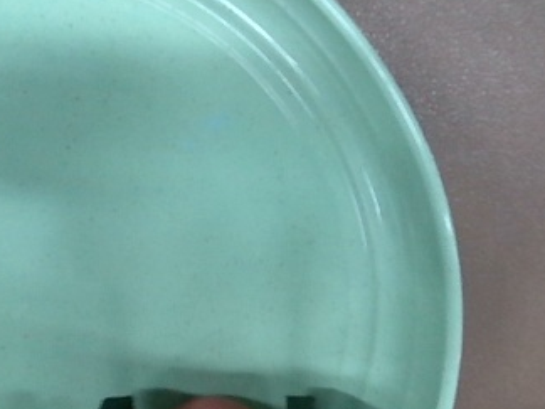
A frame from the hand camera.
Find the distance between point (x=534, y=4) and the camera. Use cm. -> It's 14.7 cm away.
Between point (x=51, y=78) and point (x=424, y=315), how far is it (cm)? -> Around 9.8 cm.
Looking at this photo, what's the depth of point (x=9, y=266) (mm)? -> That's 153 mm.
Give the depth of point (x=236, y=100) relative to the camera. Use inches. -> Roughly 5.8 in.
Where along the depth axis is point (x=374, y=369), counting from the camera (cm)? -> Close to 15.2 cm.
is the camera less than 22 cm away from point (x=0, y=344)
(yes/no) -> yes
